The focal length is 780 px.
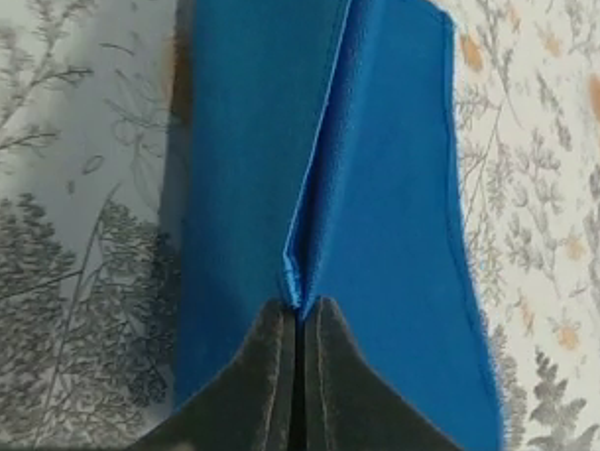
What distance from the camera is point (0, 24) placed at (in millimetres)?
233

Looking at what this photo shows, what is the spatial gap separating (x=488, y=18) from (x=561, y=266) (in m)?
0.150

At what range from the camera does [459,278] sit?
1.135 ft

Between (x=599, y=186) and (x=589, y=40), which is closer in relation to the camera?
(x=599, y=186)

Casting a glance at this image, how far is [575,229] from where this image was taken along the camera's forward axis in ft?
1.526

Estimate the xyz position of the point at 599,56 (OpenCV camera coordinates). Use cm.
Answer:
(21.7, -12.3, 55.5)

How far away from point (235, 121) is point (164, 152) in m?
0.066

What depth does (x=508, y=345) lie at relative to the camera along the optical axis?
38.6 centimetres

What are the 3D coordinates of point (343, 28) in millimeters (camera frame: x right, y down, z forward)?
(10, -45, 175)

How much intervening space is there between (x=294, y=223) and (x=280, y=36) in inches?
2.50

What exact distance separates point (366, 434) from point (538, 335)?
1.145 feet

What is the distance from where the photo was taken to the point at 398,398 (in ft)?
0.310

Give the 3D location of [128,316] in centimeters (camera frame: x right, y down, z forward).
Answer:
(-5.3, 2.8, 24.1)

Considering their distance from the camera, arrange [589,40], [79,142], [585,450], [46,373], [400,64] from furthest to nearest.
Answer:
1. [589,40]
2. [585,450]
3. [400,64]
4. [79,142]
5. [46,373]

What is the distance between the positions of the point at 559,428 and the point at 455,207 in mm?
139

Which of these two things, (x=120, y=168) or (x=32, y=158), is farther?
(x=120, y=168)

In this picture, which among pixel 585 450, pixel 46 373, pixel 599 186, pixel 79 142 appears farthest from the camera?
pixel 599 186

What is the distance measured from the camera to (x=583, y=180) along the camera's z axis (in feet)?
1.607

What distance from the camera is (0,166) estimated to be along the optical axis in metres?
0.223

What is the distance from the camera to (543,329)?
414 millimetres

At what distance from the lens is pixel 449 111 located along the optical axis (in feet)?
1.218

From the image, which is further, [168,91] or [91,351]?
[168,91]

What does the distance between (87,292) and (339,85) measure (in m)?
0.109
